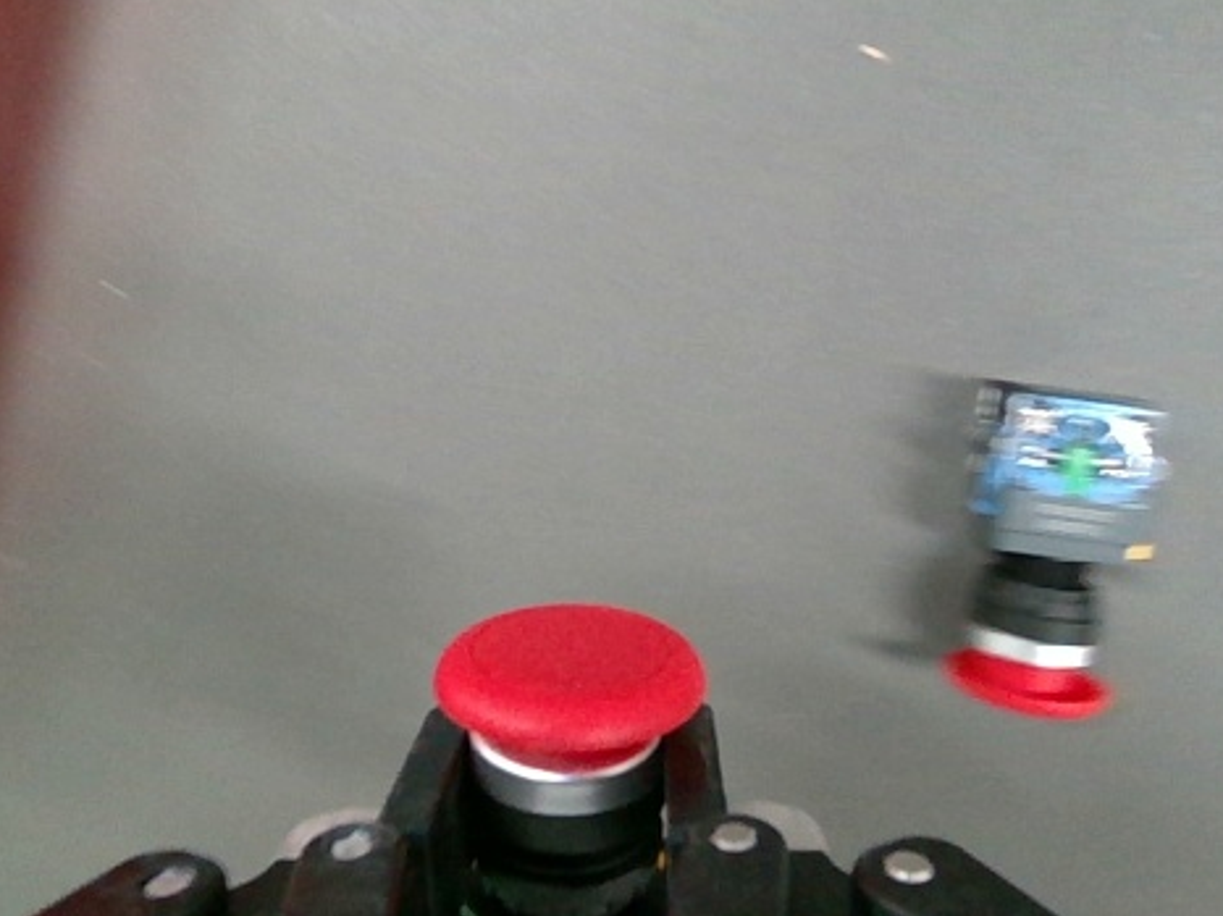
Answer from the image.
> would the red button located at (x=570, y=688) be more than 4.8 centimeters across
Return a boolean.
False
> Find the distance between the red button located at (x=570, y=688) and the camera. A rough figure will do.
13 centimeters.
